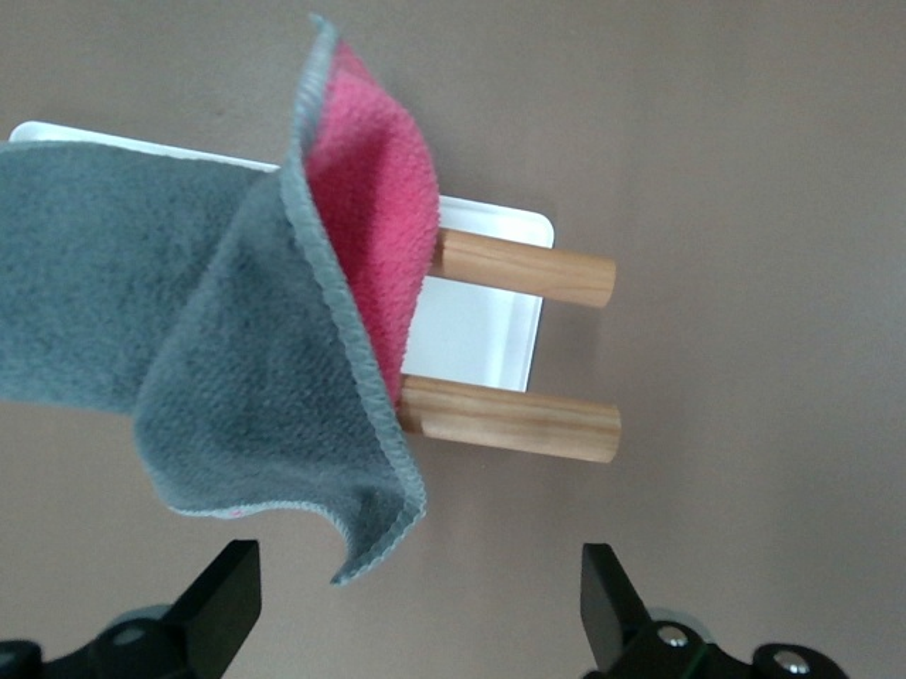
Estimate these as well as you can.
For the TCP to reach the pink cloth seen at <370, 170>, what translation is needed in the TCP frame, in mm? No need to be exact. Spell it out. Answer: ten millimetres to the left, one hundred six millimetres up, twenty-eight millimetres back
